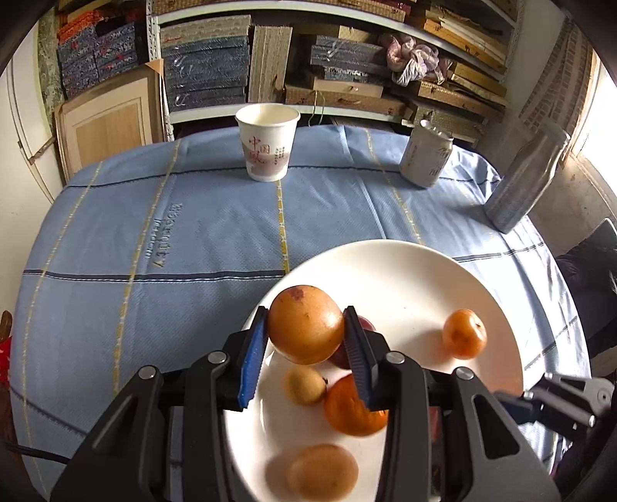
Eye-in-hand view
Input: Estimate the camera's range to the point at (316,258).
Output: 0.177 metres.
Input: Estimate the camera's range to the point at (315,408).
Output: 0.139 metres.
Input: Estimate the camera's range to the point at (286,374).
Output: 0.136 metres.
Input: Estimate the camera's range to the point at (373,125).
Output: 1.106 metres.
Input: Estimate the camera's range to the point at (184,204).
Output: 0.248 metres.
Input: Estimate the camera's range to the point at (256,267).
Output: 0.211 metres.
